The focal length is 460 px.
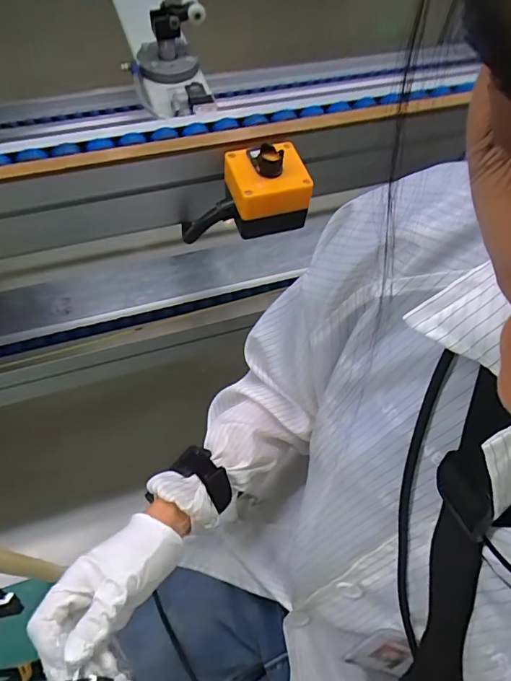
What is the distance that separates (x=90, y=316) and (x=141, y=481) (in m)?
0.742

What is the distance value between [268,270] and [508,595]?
0.771 metres

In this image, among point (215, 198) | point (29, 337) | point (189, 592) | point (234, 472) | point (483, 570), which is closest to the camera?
point (483, 570)

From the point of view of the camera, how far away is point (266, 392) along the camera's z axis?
47.0 cm

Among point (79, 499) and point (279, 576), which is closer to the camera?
point (279, 576)

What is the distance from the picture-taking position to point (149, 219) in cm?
57.9

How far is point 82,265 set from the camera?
33.43 inches

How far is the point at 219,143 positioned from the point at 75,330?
0.449 meters

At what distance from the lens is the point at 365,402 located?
0.293 m

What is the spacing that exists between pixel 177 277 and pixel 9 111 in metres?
0.532

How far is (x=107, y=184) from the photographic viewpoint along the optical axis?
20.08 inches

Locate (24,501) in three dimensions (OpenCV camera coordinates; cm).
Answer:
(-62.2, 43.3, 125.2)

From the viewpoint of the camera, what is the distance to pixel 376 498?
11.67 inches

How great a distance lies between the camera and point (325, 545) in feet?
1.147

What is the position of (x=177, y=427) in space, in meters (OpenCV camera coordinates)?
(-0.232, 0.260, 1.388)

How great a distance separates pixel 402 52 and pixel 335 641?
1538mm

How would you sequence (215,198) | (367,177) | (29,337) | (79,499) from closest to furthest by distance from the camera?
1. (215,198)
2. (367,177)
3. (29,337)
4. (79,499)

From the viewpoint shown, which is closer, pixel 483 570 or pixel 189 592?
pixel 483 570

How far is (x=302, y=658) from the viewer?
0.433m

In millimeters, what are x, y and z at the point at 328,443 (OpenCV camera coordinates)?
(51, 73, 328)

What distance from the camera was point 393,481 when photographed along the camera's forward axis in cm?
28.2

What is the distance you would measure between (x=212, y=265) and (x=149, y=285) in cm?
13.0

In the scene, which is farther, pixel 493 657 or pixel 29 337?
pixel 29 337
